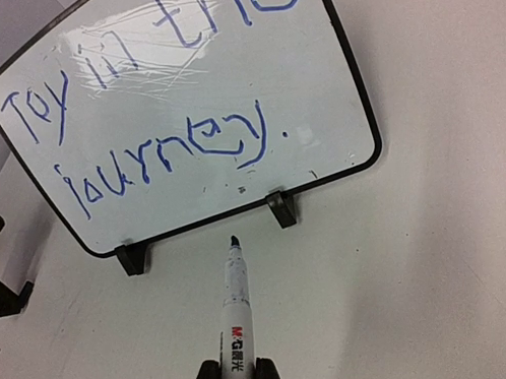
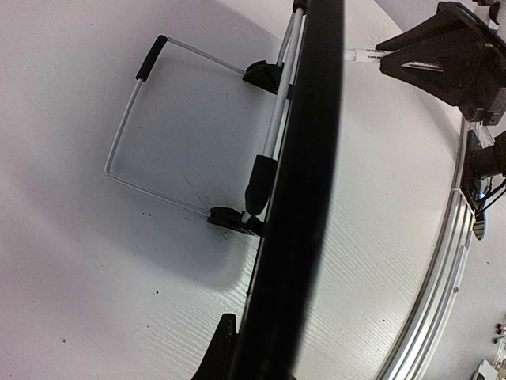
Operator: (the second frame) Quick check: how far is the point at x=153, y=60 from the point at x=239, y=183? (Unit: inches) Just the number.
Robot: 5.9
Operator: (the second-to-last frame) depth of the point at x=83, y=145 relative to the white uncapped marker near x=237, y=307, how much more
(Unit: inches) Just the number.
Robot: 6.4
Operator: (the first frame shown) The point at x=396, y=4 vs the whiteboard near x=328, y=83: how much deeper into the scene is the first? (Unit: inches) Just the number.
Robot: 5.7
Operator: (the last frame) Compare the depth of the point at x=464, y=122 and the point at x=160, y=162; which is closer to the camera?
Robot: point at x=160, y=162
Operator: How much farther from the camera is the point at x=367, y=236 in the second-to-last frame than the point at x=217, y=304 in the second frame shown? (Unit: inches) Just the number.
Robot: 1.5
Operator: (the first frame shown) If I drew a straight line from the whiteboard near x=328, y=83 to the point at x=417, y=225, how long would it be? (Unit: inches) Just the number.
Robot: 4.9
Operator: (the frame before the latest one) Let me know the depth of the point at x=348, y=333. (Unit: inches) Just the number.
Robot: 9.1
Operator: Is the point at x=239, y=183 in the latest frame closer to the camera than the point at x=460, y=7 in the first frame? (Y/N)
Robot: Y
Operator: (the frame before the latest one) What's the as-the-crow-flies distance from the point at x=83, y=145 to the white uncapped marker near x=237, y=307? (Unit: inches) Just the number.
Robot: 8.9
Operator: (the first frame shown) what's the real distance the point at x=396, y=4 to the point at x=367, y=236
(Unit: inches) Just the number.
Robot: 12.0
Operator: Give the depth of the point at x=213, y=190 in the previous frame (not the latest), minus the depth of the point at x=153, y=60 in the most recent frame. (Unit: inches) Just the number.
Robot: 2.0
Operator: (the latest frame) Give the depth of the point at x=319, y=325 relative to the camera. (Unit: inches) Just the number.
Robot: 9.9
